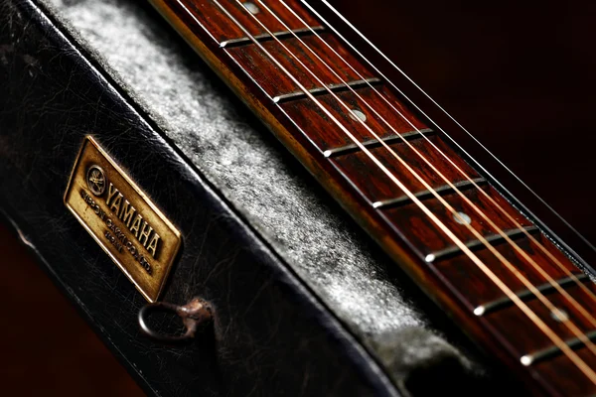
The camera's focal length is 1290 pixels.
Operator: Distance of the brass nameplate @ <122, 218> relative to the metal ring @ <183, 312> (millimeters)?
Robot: 47 millimeters.
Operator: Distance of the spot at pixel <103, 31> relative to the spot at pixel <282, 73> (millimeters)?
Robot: 76 millimeters.
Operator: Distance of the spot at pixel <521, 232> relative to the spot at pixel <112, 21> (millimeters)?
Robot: 183 millimeters.
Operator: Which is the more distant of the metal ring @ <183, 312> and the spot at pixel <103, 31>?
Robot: The spot at pixel <103, 31>.
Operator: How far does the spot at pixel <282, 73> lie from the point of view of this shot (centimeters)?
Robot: 48 centimeters.
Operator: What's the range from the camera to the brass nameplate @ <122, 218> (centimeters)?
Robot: 46 centimeters.
